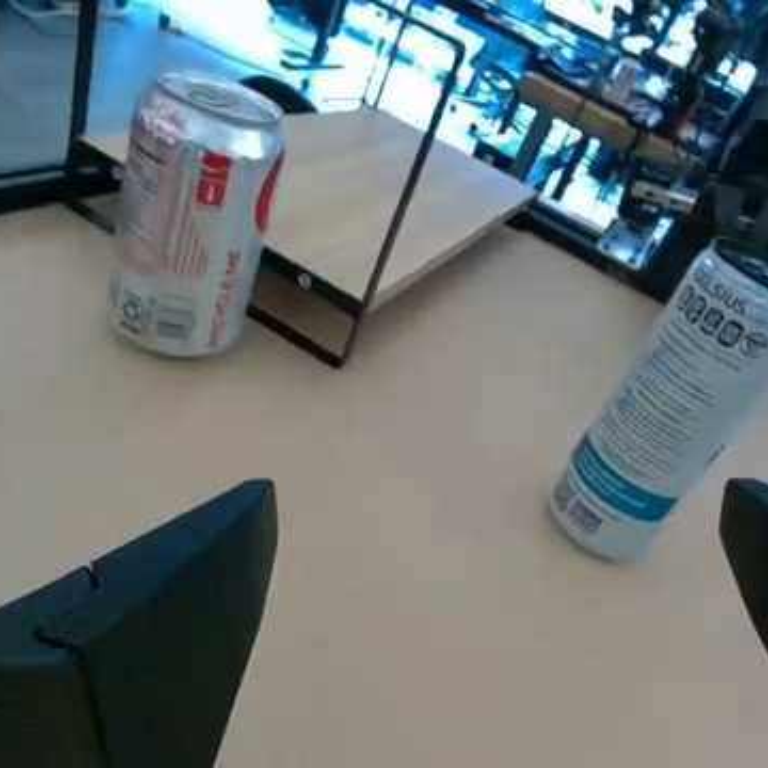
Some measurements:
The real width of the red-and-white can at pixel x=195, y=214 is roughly 2.7 inches.
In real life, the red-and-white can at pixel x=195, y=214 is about 5.5 inches long.
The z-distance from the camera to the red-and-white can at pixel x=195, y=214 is 12.5 inches.
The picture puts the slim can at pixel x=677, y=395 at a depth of 12.5 inches.
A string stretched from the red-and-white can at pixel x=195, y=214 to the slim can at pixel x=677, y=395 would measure 9.4 inches.
